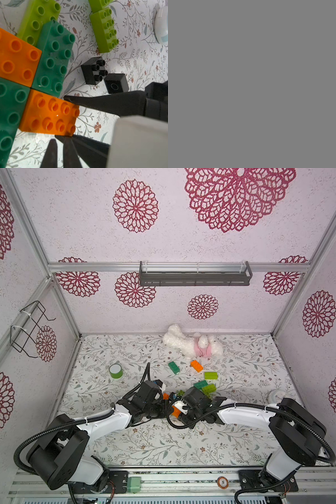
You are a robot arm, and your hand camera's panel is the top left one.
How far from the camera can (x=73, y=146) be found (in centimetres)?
8.7

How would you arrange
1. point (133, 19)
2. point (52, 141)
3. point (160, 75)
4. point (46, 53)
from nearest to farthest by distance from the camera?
1. point (52, 141)
2. point (46, 53)
3. point (133, 19)
4. point (160, 75)

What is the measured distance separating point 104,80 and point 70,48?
0.114 metres

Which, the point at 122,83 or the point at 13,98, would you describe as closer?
the point at 13,98

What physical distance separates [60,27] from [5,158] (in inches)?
4.46

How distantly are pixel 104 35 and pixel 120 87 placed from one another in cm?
8.3

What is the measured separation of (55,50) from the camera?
0.119m

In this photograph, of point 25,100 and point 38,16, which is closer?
point 25,100

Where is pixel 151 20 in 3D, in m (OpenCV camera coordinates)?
(0.196, -0.178, 0.414)

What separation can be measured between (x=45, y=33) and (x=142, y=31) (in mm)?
317

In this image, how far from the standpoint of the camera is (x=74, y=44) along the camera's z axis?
0.182m

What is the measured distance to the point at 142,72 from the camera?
1.208ft

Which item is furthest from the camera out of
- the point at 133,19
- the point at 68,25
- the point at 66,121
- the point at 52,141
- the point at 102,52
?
the point at 133,19

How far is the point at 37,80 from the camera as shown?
108 mm

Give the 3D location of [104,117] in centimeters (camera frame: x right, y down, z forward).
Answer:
(3.2, 5.2, 24.3)

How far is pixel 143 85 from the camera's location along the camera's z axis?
1.244 feet

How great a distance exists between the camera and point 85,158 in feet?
0.409

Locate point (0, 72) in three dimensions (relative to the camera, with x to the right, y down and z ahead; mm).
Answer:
(-59, -8, 85)

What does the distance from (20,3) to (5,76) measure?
0.275ft

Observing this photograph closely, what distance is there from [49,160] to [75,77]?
123 mm

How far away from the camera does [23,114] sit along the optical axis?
0.103 metres

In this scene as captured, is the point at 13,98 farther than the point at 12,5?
No

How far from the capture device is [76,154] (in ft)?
0.260
